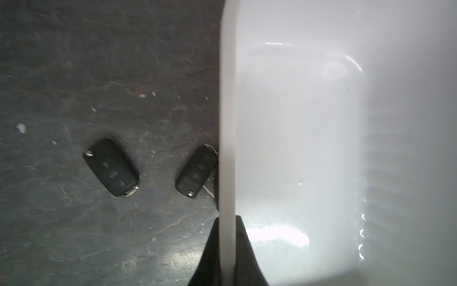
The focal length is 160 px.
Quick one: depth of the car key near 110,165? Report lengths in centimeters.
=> 18.5 centimeters
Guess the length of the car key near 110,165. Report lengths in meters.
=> 0.072 meters
